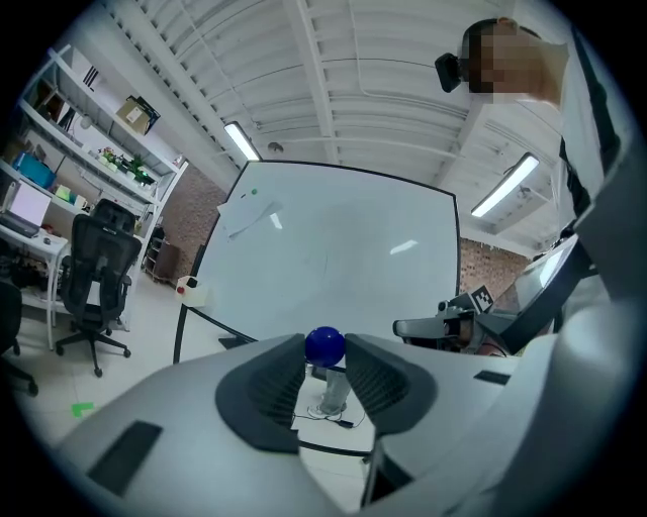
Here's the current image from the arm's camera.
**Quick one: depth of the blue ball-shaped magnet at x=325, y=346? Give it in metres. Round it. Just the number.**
0.10

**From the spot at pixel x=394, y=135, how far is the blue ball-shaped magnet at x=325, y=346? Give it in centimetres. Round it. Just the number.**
253

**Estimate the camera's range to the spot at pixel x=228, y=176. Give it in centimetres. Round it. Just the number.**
296

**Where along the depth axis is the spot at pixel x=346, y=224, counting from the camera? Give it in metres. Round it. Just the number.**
0.71

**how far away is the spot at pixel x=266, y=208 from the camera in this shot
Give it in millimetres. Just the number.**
762

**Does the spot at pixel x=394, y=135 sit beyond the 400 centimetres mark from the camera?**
no

